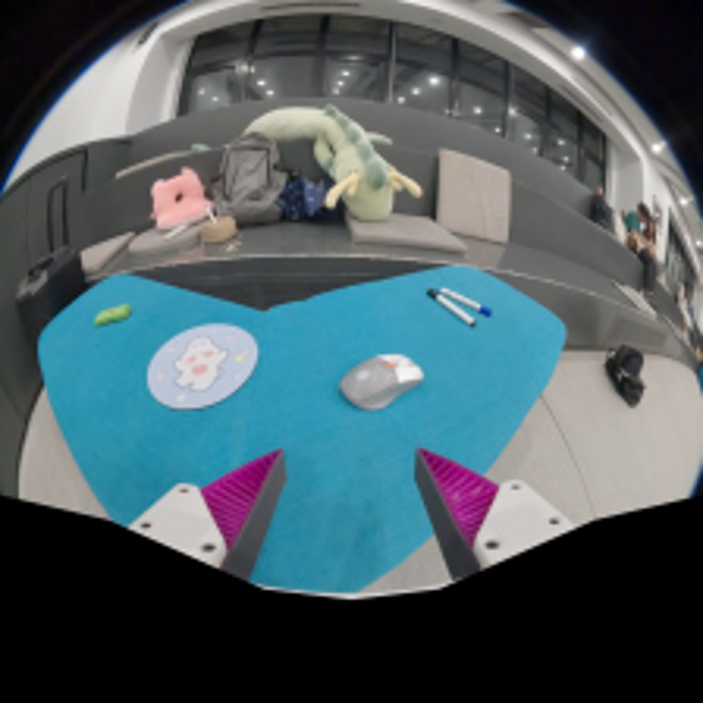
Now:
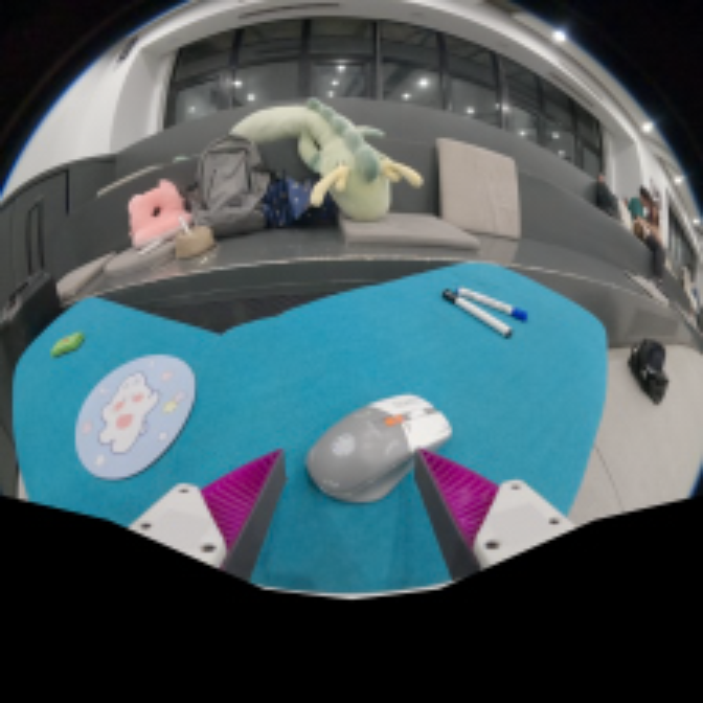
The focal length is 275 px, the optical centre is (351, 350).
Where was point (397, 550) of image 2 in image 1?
[391, 437]
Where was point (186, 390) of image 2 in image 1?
[250, 348]
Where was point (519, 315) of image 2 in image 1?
[485, 311]
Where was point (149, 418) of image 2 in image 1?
[222, 367]
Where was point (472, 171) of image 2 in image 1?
[468, 180]
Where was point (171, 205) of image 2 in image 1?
[192, 192]
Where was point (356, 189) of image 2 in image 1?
[364, 195]
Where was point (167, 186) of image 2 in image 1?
[189, 174]
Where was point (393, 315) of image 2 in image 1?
[390, 305]
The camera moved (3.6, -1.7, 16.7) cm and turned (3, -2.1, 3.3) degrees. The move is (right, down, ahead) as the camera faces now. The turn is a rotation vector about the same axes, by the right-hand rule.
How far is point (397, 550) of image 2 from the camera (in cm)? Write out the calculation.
Same point in image 1: (391, 437)
Lens distortion: too large to triangulate
Depth ≈ 15.0 cm
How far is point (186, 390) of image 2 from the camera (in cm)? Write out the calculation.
Same point in image 1: (250, 348)
Lens distortion: too large to triangulate
Depth ≈ 26.5 cm
